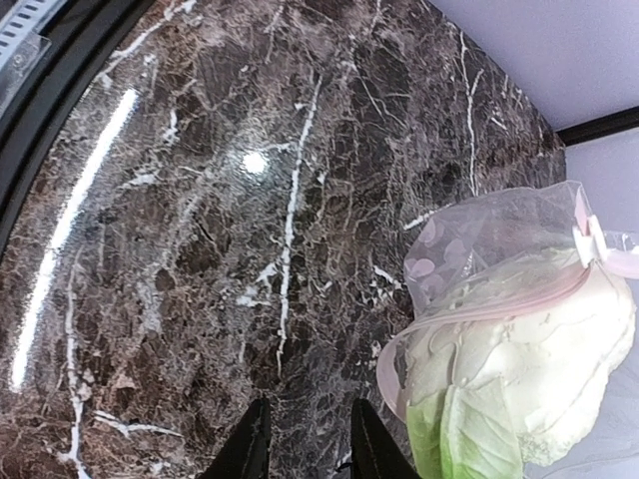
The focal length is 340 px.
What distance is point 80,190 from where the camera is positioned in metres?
0.214

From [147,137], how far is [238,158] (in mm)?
77

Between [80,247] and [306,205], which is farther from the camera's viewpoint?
[306,205]

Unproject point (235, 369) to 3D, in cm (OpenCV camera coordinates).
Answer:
(-6.0, 10.3, 25.4)

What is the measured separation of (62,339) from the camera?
199 mm

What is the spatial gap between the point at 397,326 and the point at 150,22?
37.4cm

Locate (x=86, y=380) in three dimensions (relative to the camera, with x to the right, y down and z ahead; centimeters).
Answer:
(-16.7, 10.5, 20.3)

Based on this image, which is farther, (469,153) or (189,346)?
(469,153)

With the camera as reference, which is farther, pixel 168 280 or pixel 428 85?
pixel 428 85

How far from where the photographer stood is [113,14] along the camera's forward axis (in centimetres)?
22.5

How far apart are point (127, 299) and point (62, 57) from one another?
21.1cm

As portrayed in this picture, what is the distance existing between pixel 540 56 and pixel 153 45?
0.586m

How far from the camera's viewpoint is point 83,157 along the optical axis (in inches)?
8.48

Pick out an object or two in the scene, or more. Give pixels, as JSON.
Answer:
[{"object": "white cauliflower", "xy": [519, 369]}]

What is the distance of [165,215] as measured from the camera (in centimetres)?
24.2

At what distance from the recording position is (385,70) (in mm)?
351

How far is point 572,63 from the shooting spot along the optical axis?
0.419 metres

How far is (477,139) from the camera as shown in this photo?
412mm
